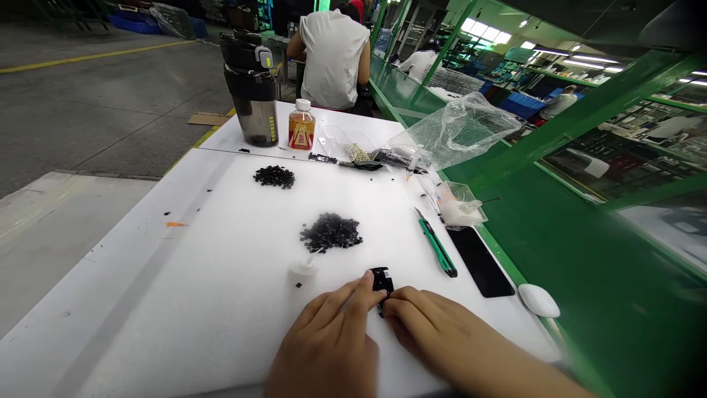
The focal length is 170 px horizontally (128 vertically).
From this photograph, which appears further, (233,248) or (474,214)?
(474,214)

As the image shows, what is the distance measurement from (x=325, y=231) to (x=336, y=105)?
1.367 metres

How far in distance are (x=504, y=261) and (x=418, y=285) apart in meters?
0.236

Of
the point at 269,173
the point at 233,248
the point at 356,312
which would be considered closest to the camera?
the point at 356,312

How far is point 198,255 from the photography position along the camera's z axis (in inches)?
8.50

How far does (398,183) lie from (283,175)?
25.1cm

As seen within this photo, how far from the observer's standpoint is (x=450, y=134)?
294 millimetres

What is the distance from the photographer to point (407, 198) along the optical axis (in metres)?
0.367

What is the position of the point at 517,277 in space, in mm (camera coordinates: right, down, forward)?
(316, 195, 318)

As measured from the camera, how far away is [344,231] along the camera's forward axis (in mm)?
271

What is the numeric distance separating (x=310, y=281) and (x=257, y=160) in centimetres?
30.2

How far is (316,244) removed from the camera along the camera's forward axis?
0.815 ft

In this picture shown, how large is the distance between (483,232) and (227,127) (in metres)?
0.718

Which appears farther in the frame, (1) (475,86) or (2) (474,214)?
(1) (475,86)

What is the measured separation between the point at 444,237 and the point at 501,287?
13.0cm

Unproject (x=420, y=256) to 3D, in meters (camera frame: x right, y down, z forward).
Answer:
(0.116, 0.122, 0.274)

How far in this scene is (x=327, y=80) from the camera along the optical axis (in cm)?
109.3

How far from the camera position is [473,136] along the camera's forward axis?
1.251ft

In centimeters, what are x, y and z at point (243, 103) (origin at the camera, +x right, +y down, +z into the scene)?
(-20.3, -24.5, 33.6)

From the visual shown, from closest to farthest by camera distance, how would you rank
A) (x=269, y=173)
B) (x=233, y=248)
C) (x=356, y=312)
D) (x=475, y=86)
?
(x=356, y=312), (x=233, y=248), (x=269, y=173), (x=475, y=86)

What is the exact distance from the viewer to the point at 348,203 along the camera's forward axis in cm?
31.8

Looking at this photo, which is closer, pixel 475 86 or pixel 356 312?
pixel 356 312

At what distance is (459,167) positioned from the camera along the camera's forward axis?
61.3cm
